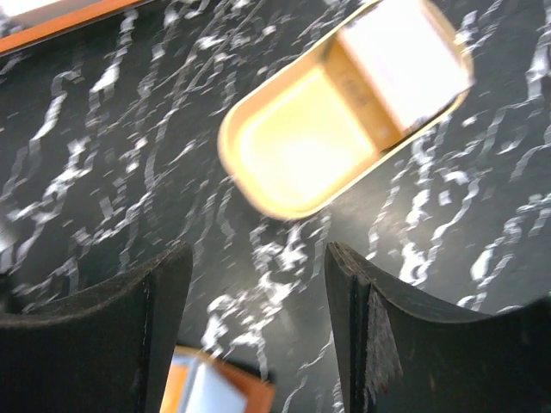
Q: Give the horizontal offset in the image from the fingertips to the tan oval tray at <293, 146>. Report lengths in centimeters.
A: 2.5 centimeters right.
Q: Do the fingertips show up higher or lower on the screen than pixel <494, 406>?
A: Higher.
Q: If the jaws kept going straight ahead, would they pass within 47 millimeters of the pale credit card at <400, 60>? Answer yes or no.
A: No.
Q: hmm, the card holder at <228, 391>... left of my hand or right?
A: Left.
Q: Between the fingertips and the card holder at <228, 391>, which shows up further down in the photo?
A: The card holder at <228, 391>.
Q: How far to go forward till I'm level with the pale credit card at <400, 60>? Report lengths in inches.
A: Roughly 5.5 inches.
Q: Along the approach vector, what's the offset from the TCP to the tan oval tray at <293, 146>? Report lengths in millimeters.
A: Roughly 144 millimeters.
